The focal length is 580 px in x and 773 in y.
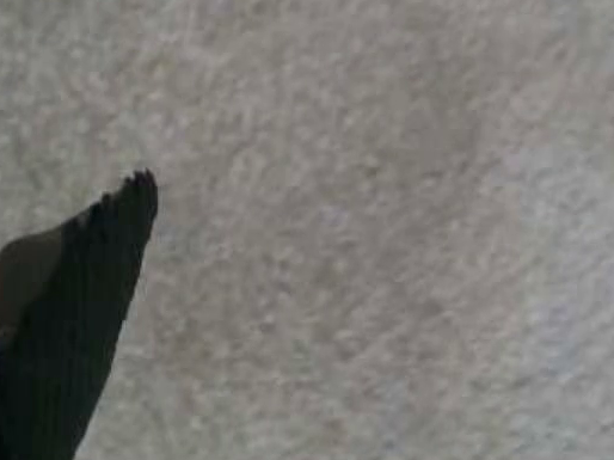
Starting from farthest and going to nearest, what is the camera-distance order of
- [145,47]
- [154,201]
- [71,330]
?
[145,47] → [154,201] → [71,330]

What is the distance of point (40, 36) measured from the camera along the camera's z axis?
0.156 metres

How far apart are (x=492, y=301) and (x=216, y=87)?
89 millimetres

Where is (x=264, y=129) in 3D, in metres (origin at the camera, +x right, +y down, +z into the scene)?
(-0.011, -0.021, 0.159)

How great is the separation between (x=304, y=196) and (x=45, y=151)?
6.8 cm

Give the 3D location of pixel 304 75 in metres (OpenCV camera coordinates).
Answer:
(0.000, -0.032, 0.160)

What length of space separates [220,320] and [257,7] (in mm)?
64

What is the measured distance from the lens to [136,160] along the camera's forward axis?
157mm

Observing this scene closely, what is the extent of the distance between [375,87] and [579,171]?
2.48 inches

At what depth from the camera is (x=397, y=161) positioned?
0.161 metres

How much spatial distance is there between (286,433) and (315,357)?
1.7 cm

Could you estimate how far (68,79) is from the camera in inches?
6.14

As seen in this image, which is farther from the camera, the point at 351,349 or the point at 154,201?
the point at 351,349

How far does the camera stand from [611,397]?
0.543 ft

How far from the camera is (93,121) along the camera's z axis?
157 mm

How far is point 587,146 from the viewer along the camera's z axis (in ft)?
0.540

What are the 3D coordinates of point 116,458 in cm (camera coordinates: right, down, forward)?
(-4.9, 4.5, 15.8)

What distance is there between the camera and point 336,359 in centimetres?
16.1

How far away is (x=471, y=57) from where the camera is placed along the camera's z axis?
162 mm

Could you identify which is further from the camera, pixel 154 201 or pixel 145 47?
pixel 145 47

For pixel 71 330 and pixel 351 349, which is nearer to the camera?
pixel 71 330

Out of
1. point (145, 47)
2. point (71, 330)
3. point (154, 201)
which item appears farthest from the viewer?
point (145, 47)

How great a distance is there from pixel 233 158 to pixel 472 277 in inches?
2.81
